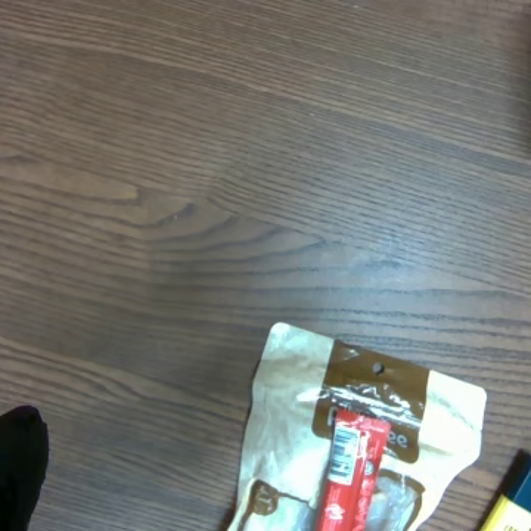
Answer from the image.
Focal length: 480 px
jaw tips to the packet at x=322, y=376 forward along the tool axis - 18.8 cm
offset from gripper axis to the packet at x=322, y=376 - 1.8 cm to the right, 13.8 cm down
